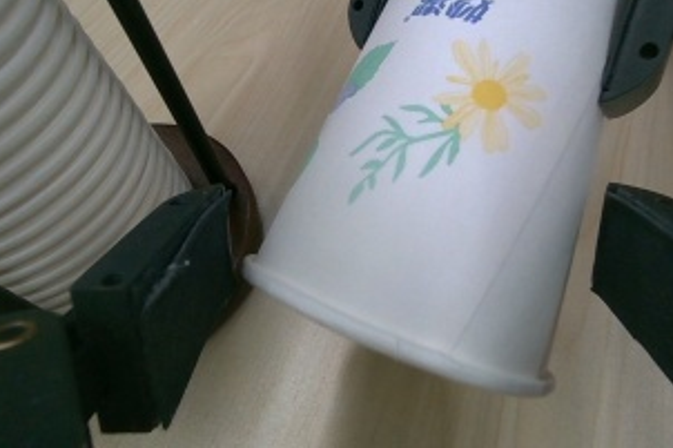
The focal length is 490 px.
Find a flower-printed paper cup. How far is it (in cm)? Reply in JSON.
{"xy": [415, 252], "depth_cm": 7.2}
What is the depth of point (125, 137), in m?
0.129
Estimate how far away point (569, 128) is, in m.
0.084
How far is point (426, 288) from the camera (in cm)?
7.1
